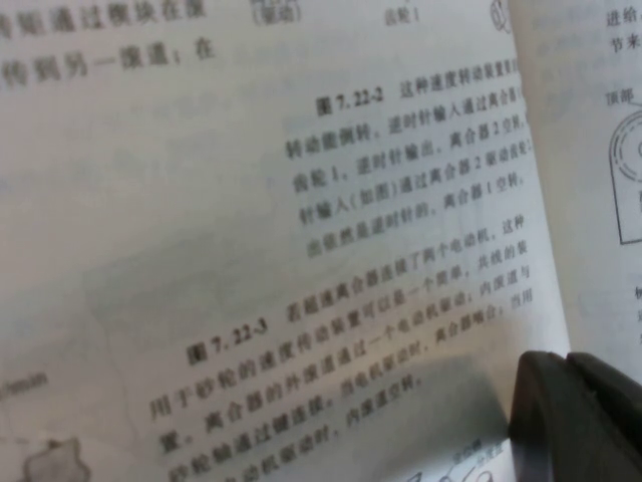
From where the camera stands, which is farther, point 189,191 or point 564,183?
point 564,183

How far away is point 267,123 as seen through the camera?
10.4cm

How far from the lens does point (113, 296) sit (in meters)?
0.091

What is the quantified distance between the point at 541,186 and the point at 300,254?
69 mm

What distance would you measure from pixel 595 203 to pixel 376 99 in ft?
0.207

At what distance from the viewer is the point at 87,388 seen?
90 millimetres

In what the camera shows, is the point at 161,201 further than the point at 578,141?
No

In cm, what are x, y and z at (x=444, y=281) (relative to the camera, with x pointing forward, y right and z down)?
(12.7, 2.6, 0.7)

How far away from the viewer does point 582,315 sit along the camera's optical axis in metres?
0.148

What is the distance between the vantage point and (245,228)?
0.102 m

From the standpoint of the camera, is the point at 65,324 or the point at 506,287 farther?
the point at 506,287

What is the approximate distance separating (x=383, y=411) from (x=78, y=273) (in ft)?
0.203

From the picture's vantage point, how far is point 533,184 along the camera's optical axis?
143 mm

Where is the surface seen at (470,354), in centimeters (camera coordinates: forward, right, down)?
(13.1, 3.3, 2.3)

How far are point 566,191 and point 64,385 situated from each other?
0.378 feet

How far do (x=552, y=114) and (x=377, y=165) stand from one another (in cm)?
5.2

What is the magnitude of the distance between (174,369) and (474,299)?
68 millimetres

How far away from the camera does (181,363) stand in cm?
9.6

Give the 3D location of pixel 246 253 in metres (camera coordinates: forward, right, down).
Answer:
(0.102, -0.012, 0.001)

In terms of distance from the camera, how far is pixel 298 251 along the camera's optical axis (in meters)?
0.107

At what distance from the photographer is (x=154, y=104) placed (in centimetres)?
9.5
